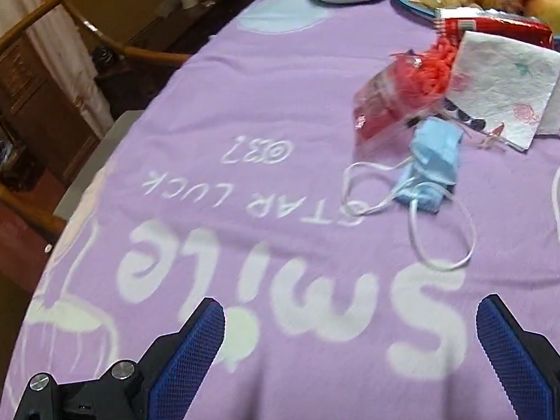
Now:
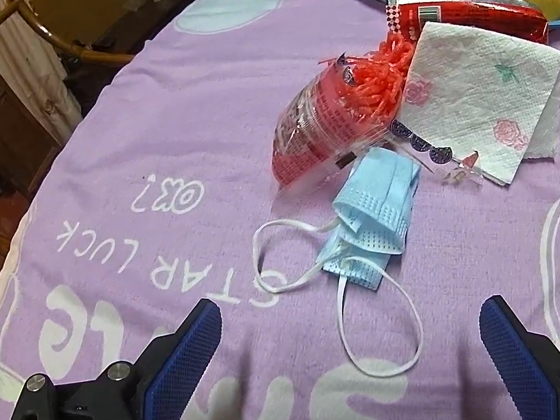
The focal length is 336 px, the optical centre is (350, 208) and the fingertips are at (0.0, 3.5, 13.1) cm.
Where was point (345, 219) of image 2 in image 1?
[418, 156]
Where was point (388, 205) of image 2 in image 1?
[446, 150]
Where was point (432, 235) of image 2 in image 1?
[472, 180]
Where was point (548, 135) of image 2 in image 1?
[554, 117]
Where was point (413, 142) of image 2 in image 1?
[458, 114]
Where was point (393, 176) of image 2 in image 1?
[447, 134]
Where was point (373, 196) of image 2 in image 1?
[436, 144]
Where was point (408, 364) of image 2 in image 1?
[465, 260]
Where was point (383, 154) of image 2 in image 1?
[438, 121]
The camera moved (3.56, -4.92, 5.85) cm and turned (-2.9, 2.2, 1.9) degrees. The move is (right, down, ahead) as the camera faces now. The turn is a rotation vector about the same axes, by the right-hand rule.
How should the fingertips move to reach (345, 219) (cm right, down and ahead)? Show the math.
In image 1: (418, 156)
Lens distortion: small
Without the rotation = (418, 156) rotated by (2.9, -2.2, -1.9) degrees = (403, 137)
Parallax in y = 137 - 219 = -82 px
Pixels from centre = 137 - 208 = -71 px
Depth = (focal length * move down - pixels from centre * move ahead) / parallax = (336 * (-4.92) - (-71) * 5.85) / (-82) = (-1653.12 - (-415.35)) / (-82) = -1237.77 / (-82) = 15.1 cm
Right of the camera = (x - centre x) * depth / focal length = (345 - 350) * 15.1 / 336 = -0.2 cm
Down from the camera = (y - centre y) * depth / focal length = (219 - 208) * 15.1 / 336 = 0.5 cm
From the fingertips = (right, down, depth) - fingertips = (-0.2, 0.5, 15.1) - (0.0, 3.5, 13.1) = (-0.2, -3.0, 2.0) cm
Between the fingers? no
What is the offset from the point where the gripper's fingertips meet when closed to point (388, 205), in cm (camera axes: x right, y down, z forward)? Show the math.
In image 1: (446, 150)
Lens distortion: small
Without the rotation = (446, 150) rotated by (2.9, -2.2, -1.9) degrees = (431, 130)
Parallax in y = 130 - 205 = -75 px
Pixels from centre = 130 - 208 = -78 px
Depth = (focal length * move down - pixels from centre * move ahead) / parallax = (336 * (-4.92) - (-78) * 5.85) / (-75) = (-1653.12 - (-456.3)) / (-75) = -1196.82 / (-75) = 16.0 cm
Right of the camera = (x - centre x) * depth / focal length = (388 - 350) * 16.0 / 336 = 1.8 cm
Down from the camera = (y - centre y) * depth / focal length = (205 - 208) * 16.0 / 336 = -0.1 cm
From the fingertips = (right, down, depth) - fingertips = (1.8, -0.1, 16.0) - (0.0, 3.5, 13.1) = (1.8, -3.6, 2.9) cm
Between the fingers? no
